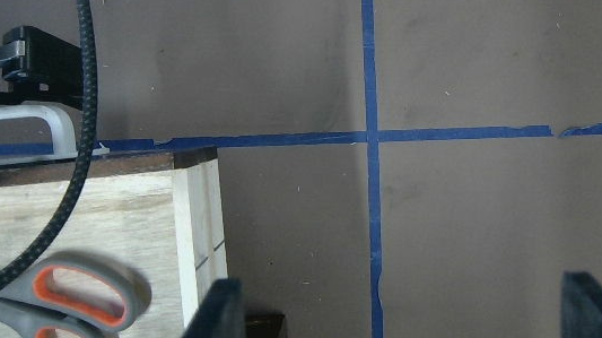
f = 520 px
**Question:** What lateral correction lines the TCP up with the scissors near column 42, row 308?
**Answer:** Around 8.6 inches to the left.

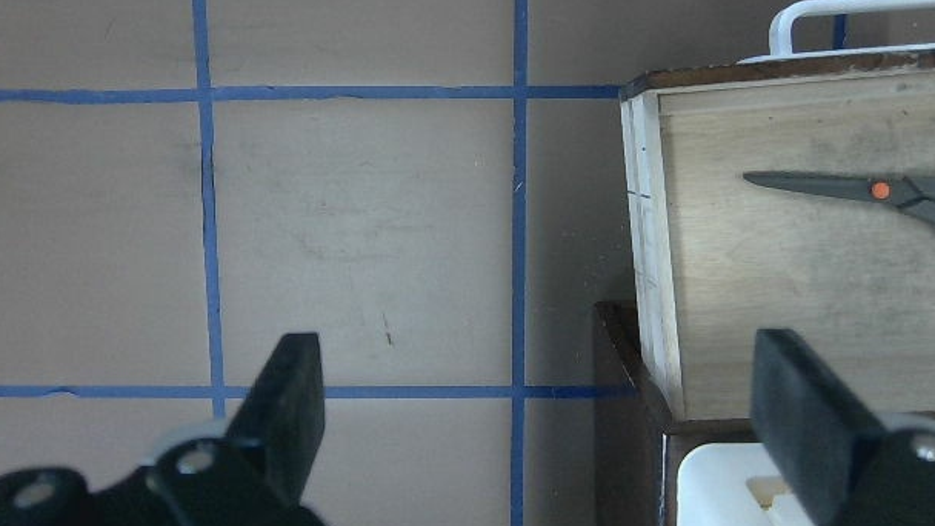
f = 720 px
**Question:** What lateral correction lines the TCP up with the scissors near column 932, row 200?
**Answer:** Around 9.8 inches to the right.

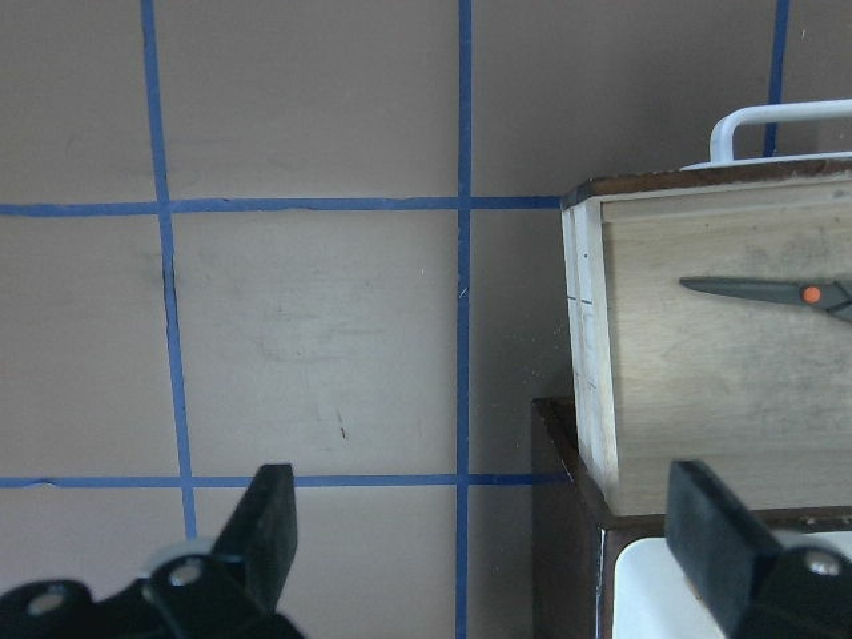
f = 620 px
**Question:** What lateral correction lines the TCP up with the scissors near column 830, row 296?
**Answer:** Around 8.9 inches to the right.

